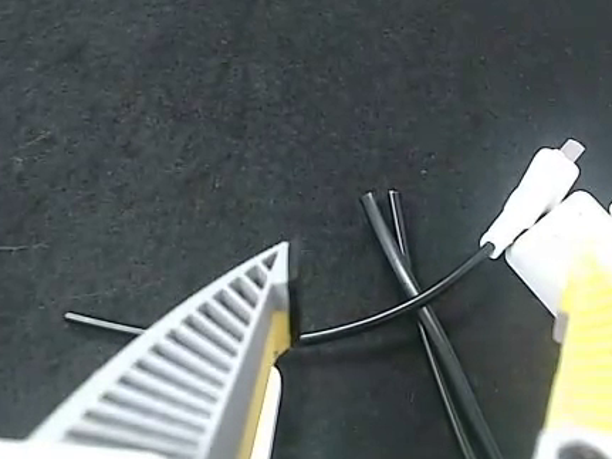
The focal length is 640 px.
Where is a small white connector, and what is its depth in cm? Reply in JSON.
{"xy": [537, 196], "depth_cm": 20.1}
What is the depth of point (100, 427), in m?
0.08
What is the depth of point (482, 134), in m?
0.23
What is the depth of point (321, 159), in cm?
21.8
